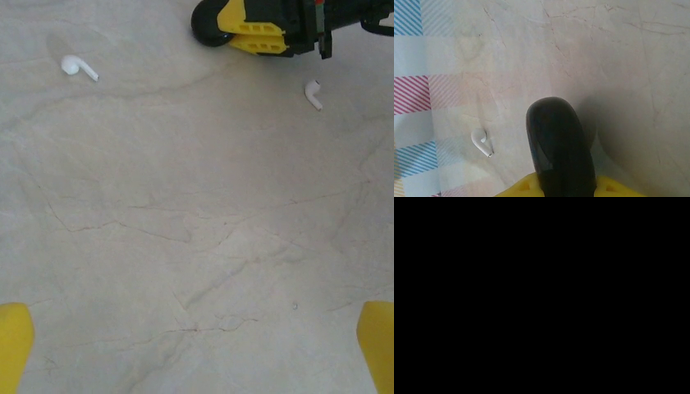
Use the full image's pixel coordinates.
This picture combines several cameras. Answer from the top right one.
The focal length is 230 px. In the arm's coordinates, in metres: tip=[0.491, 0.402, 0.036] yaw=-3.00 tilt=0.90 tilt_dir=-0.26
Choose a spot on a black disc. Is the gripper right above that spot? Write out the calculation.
Black disc: at (556, 150)
Spot straight below the gripper: (600, 176)
Error right in the picture ≈ 0.007 m (as if seen from straight overhead; perspective puts the point's pixel left of the landing spot)
Error up in the picture ≈ 0.022 m
Picture right, in the arm's axes = (cos(yaw), sin(yaw)) = (cos(-3.00), sin(-3.00)) = (-0.990, -0.141)
Picture up, in the arm's axes = (-sin(yaw), cos(yaw)) = (0.141, -0.990)
Move = error right * picture right + error up * picture up = 0.007 * (-0.990, -0.141) + 0.022 * (0.141, -0.990) = (-0.004, -0.023) m
New position = tip + move = (0.491, 0.402) + (-0.004, -0.023) = (0.487, 0.379) m
Length of the move = sqrt((-0.004)^2 + (-0.023)^2) = 0.023 m
Lined up (within 0.02 m)? 0.023 >= 0.02, so no
